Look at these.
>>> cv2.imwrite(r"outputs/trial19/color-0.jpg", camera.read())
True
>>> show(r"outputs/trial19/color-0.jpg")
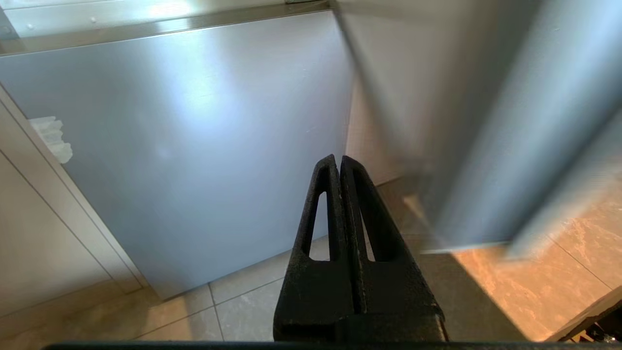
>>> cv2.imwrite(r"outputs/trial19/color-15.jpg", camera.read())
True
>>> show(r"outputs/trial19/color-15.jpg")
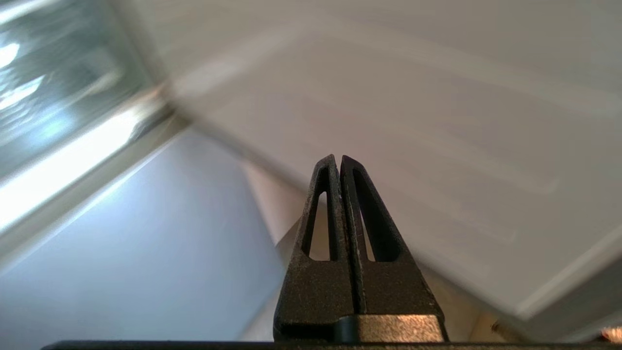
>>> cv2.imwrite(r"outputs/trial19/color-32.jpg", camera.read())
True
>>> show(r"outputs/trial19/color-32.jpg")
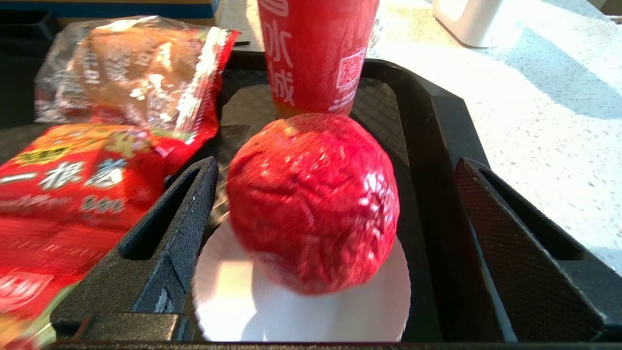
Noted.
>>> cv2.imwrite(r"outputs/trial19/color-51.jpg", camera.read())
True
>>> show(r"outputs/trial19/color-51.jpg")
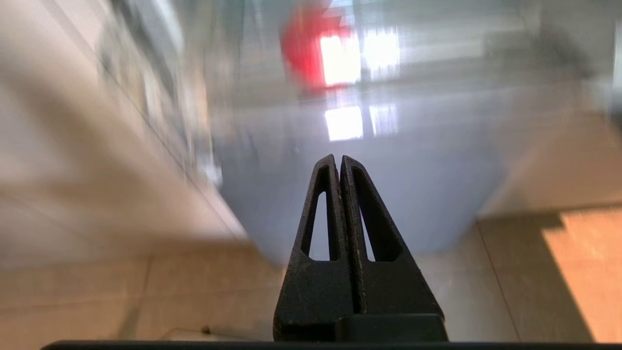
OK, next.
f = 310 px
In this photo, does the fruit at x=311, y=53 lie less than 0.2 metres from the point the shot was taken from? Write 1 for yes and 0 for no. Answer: 0
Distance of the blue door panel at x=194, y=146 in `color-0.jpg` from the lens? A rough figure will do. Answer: 0.65 metres
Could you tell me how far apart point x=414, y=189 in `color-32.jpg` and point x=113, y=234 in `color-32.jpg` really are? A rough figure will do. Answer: 0.18 metres
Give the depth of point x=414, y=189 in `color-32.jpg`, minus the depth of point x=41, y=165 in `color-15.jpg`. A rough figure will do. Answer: -0.22 metres
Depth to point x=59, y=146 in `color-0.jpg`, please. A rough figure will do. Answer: 0.53 metres
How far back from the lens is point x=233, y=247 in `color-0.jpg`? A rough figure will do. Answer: 0.91 metres
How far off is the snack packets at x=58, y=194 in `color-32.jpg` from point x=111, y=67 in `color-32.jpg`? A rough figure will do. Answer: 0.10 metres
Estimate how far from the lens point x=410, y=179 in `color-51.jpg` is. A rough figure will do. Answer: 0.63 metres
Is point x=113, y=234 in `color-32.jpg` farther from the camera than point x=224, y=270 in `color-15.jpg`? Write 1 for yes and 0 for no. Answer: 0
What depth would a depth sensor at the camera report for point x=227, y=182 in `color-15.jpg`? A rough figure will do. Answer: 0.66 metres
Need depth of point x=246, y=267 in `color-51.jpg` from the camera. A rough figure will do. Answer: 1.09 metres
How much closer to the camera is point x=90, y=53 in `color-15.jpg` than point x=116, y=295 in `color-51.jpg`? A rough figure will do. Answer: 0.63 metres
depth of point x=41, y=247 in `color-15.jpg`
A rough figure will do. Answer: 0.42 metres
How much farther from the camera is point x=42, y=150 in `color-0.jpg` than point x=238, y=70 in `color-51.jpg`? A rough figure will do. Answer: 0.15 metres
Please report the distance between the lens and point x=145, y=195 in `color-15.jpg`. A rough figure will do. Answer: 0.52 metres
